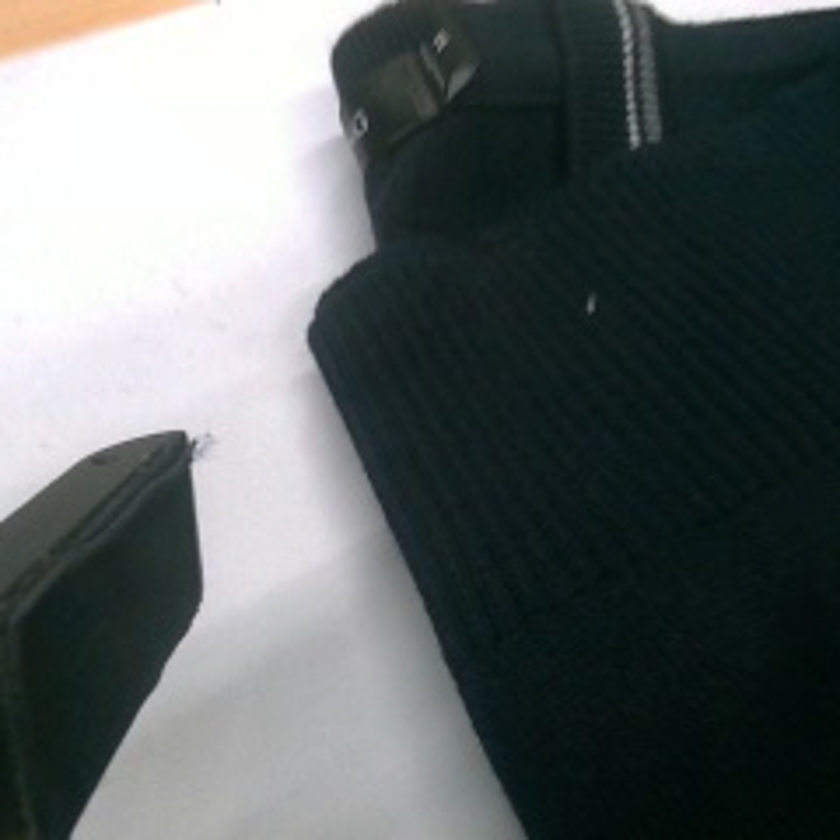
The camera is 4.9 inches above the work surface.
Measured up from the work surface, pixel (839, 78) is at 0.8 inches.
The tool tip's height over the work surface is 0.9 inches.
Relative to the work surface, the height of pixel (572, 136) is 0.7 inches.
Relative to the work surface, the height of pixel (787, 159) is 0.7 inches.
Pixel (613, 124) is 0.7 inches above the work surface.
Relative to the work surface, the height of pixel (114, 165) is 0.0 inches.
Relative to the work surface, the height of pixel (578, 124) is 0.7 inches.
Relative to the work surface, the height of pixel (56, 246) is 0.0 inches.
